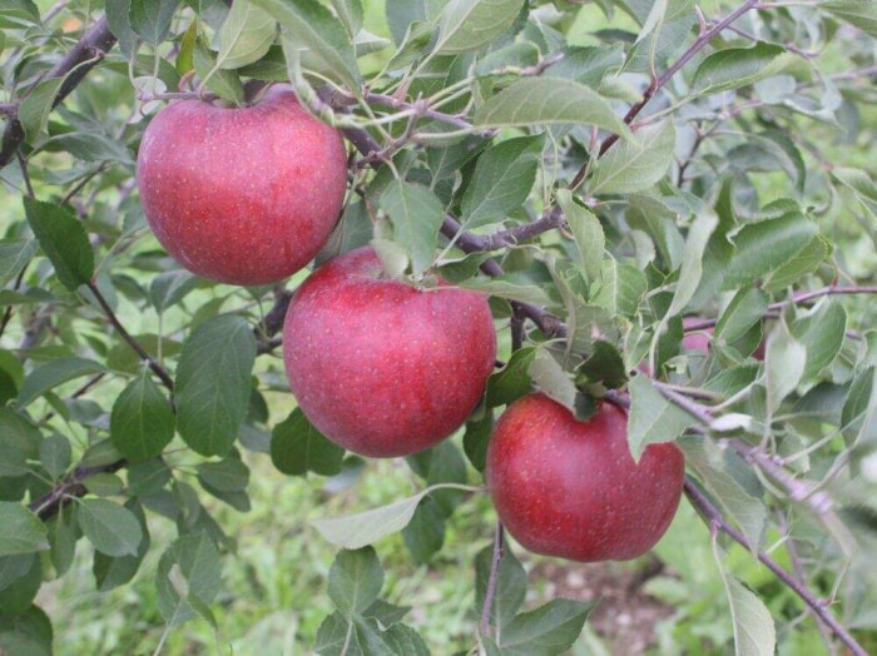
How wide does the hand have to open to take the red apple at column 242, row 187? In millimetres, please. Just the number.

78

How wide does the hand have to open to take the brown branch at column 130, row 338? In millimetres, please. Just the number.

4

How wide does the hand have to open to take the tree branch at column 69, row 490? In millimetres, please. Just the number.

9

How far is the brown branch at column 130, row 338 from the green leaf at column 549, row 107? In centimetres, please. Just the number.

31.4

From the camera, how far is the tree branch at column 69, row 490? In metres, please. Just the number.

0.743

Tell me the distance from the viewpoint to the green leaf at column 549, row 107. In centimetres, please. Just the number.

50.4

